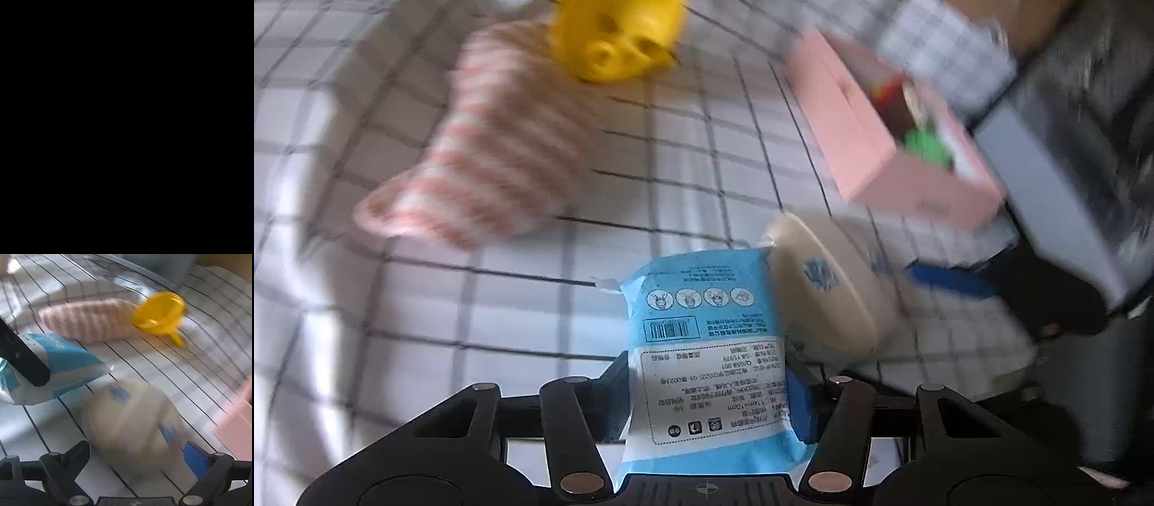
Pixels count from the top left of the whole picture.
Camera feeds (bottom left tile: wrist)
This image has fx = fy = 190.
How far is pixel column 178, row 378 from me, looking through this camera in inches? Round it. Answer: ~10 inches
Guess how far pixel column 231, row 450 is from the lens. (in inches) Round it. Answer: ~8 inches
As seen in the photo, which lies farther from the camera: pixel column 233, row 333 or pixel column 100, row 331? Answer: Pixel column 233, row 333
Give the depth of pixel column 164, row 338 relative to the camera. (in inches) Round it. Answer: ~13 inches
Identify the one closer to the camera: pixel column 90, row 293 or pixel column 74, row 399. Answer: Pixel column 74, row 399
